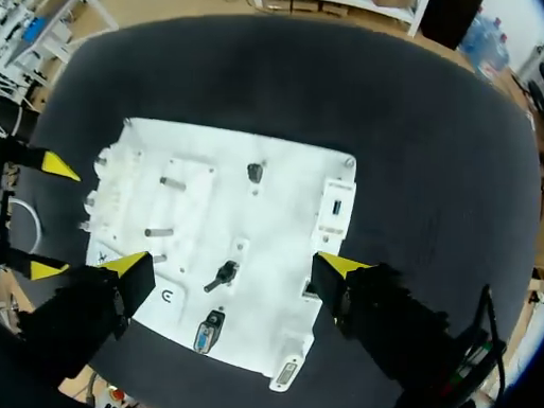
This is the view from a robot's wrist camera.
- Could you estimate how far the spot at x=414, y=88 is from the camera?
- 221 mm.
- I want to know how far the spot at x=344, y=61 is from the camera.
- 235 mm.
- What depth does the camera see the spot at x=251, y=249 at?
- 215 mm.
